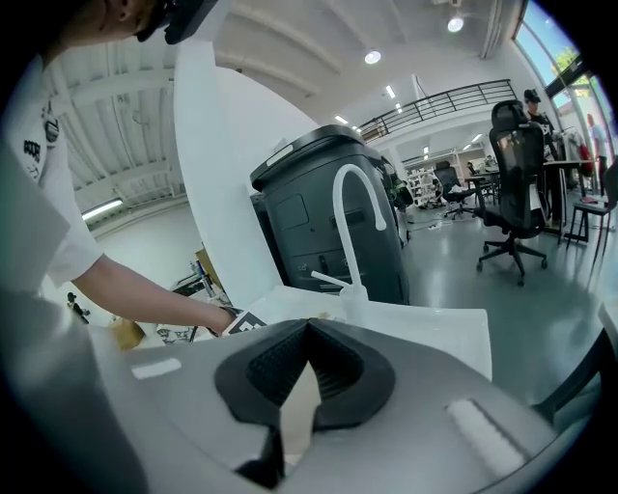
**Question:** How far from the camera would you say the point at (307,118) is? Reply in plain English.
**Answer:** The point at (307,118) sits 2.248 m from the camera.

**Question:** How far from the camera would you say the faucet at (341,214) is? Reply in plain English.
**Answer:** The faucet at (341,214) sits 0.221 m from the camera.

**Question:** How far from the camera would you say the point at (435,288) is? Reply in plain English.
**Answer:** The point at (435,288) sits 0.937 m from the camera.

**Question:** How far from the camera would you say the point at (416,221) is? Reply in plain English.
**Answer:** The point at (416,221) sits 2.499 m from the camera.

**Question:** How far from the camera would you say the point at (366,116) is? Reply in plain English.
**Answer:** The point at (366,116) sits 3.905 m from the camera.

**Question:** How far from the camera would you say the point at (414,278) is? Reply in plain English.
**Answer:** The point at (414,278) sits 1.163 m from the camera.

